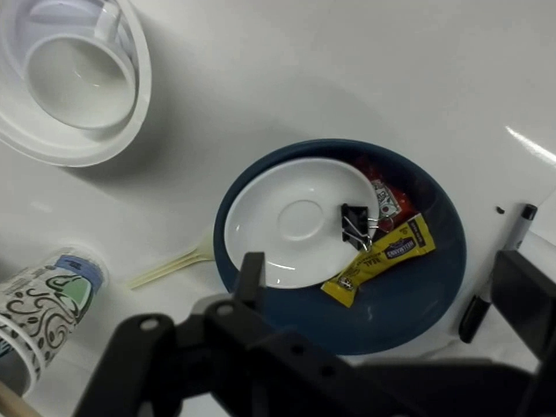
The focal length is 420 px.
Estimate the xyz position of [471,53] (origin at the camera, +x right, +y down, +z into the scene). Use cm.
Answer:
(12.8, -10.3, 27.6)

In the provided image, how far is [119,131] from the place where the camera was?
302 mm

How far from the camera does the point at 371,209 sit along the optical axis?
12.56 inches

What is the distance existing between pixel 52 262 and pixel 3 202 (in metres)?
0.083

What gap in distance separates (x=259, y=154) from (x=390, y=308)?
160mm

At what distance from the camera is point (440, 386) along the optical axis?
0.282 feet

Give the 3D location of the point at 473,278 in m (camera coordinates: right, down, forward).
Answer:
(0.163, 0.058, 0.346)

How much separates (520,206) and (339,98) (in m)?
0.160

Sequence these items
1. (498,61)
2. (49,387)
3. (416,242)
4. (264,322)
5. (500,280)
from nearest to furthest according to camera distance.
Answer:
(264,322) < (500,280) < (498,61) < (416,242) < (49,387)

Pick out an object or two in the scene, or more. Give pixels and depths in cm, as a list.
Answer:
- white cup [80,80]: 28.8 cm
- white saucer [287,231]: 33.3 cm
- yellow packet [383,258]: 32.7 cm
- white bowl [73,152]: 31.5 cm
- pale yellow utensil [171,267]: 40.6 cm
- red packet [400,202]: 31.5 cm

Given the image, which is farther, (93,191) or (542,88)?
(93,191)

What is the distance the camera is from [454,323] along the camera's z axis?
1.212 feet

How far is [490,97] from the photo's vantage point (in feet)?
0.934

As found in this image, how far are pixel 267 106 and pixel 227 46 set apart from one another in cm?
5.0

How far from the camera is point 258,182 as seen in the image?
0.287 meters

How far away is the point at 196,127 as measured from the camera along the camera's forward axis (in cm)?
34.1

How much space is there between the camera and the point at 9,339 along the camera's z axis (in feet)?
1.020

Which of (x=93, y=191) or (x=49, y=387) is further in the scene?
(x=49, y=387)
